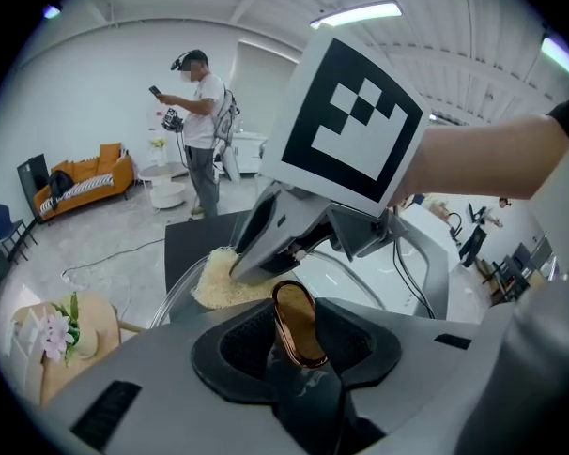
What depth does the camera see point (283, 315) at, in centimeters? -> around 9.1 cm
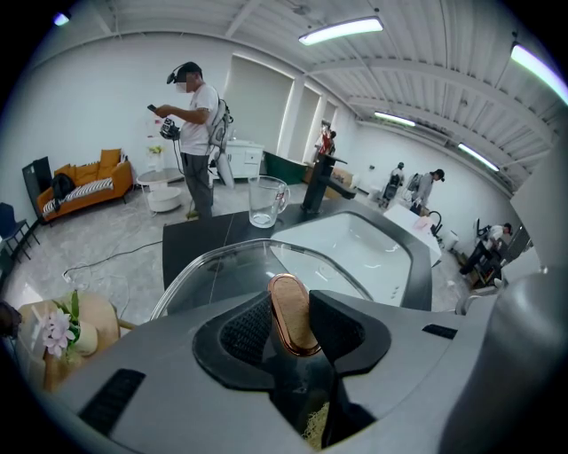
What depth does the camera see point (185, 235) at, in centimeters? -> around 22.4 cm
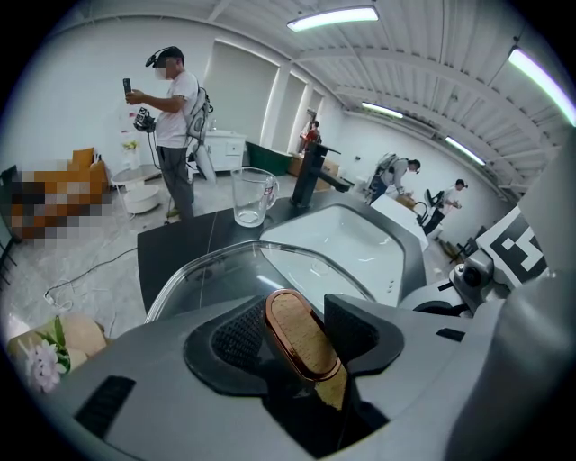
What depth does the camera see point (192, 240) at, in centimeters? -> around 19.9 cm
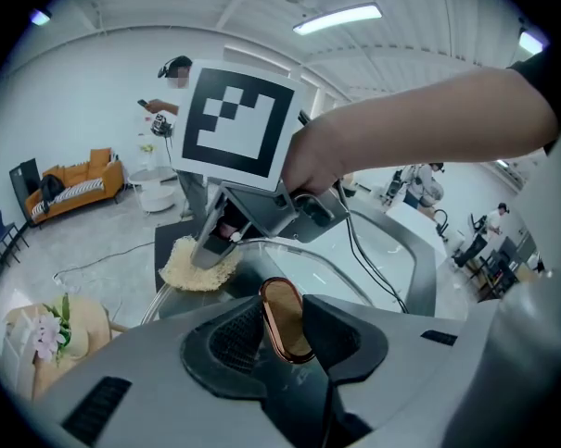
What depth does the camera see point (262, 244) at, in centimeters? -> around 25.2 cm
